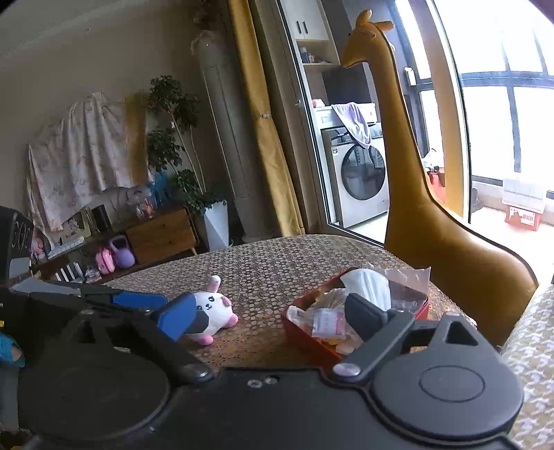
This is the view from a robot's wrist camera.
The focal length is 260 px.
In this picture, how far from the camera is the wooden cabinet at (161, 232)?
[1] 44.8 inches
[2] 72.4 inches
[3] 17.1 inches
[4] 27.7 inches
[2] 72.4 inches
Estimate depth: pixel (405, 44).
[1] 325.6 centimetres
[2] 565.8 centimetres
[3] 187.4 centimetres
[3] 187.4 centimetres
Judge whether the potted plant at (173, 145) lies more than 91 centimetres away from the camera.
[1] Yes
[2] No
[1] Yes
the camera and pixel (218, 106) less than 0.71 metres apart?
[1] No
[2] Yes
[1] No
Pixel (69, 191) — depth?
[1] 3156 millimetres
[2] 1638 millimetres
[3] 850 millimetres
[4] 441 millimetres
[2] 1638 millimetres
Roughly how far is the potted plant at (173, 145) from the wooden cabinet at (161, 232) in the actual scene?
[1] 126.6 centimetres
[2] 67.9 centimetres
[2] 67.9 centimetres
